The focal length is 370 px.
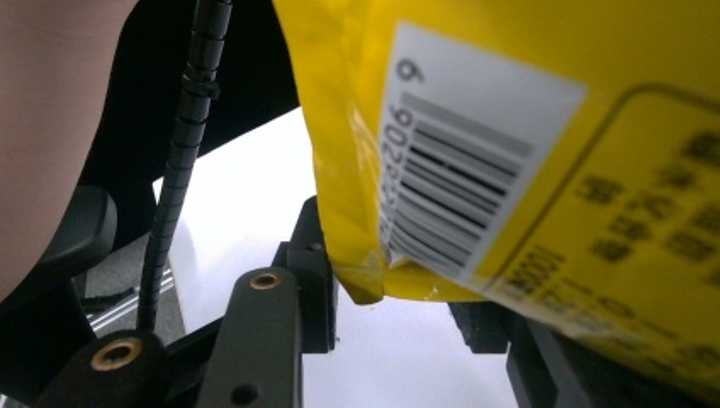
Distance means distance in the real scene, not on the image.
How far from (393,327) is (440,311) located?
2.9 centimetres

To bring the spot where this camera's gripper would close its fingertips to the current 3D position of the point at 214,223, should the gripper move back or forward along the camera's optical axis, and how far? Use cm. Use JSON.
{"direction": "forward", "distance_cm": 20.2}

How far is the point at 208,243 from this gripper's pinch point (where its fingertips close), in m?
0.230

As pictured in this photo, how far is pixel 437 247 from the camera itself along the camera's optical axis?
0.070m

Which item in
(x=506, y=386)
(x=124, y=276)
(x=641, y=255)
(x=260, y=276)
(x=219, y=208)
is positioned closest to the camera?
(x=641, y=255)

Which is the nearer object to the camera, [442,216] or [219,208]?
[442,216]

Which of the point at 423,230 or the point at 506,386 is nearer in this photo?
the point at 423,230

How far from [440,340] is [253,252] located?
0.499 feet

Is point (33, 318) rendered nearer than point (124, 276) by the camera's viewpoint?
Yes

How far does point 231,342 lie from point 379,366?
6.26 inches

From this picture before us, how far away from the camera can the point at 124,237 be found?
3.693ft

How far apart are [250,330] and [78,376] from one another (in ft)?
0.082

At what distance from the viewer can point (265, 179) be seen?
13.29 inches

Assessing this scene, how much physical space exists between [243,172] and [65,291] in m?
0.164

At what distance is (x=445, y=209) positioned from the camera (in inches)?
2.48

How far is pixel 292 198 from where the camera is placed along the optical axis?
31.2 cm

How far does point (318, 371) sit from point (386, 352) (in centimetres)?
4.0

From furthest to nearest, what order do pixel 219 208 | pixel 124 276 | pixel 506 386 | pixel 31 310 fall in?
pixel 124 276 > pixel 219 208 > pixel 31 310 > pixel 506 386

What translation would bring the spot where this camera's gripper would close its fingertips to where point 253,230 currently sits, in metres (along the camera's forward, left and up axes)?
(0.184, 0.093, -0.015)

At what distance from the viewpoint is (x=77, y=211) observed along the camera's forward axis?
0.250 metres

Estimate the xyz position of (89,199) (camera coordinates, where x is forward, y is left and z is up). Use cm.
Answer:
(26.1, 19.2, 0.3)

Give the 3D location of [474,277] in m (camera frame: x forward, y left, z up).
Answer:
(0.070, -0.022, -0.014)

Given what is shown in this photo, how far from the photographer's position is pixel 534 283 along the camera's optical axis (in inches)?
2.43

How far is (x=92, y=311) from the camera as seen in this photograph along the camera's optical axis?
3.789ft

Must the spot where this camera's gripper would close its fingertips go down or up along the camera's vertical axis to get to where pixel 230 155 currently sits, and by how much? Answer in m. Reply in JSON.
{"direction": "up", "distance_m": 0.056}

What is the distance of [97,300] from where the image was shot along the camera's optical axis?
1.183 metres

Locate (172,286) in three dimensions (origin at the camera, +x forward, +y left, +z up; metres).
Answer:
(1.171, 0.596, -0.264)
